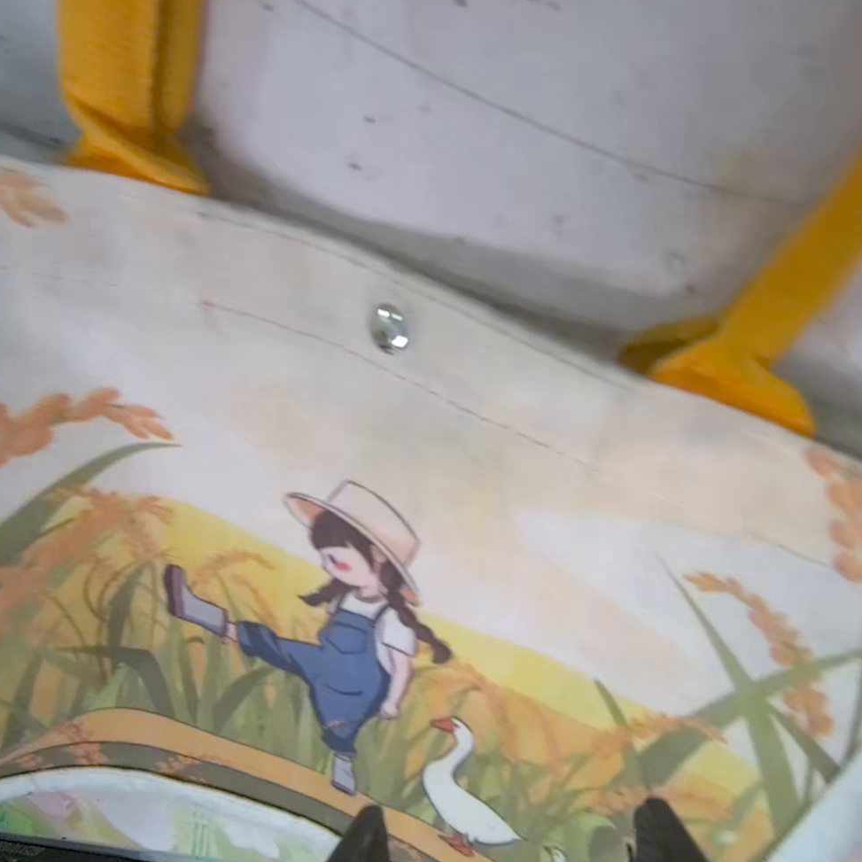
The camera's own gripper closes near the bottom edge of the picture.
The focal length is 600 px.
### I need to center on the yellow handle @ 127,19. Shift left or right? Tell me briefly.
Left.

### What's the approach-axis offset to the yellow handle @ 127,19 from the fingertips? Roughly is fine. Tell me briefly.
The yellow handle @ 127,19 is 95 millimetres ahead.

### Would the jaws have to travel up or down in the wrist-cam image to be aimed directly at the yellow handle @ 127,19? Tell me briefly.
Go up to aim at the yellow handle @ 127,19.

